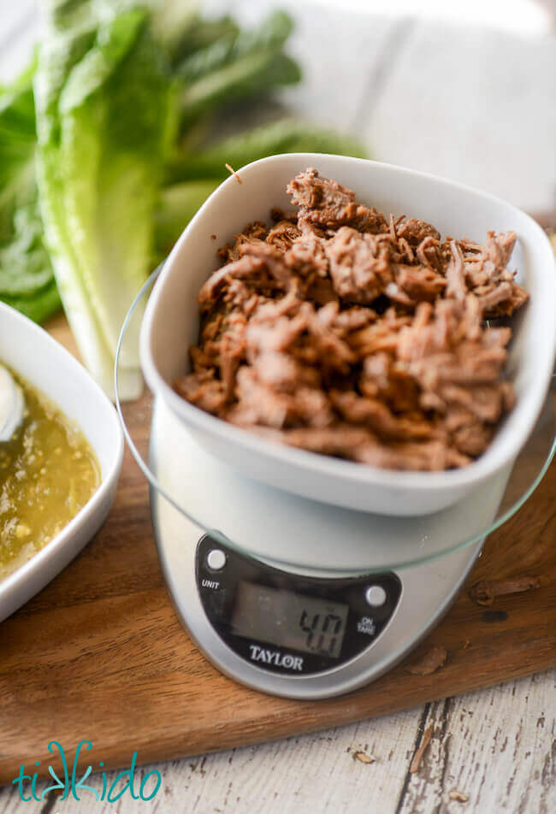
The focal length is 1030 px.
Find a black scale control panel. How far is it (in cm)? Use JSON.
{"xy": [290, 610], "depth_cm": 41.2}
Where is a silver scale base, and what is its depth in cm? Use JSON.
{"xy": [304, 556], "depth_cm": 39.1}
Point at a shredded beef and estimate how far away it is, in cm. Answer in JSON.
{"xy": [357, 333], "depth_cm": 35.9}
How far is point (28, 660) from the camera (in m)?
0.43
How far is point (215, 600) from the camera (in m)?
0.42
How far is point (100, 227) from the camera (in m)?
0.55
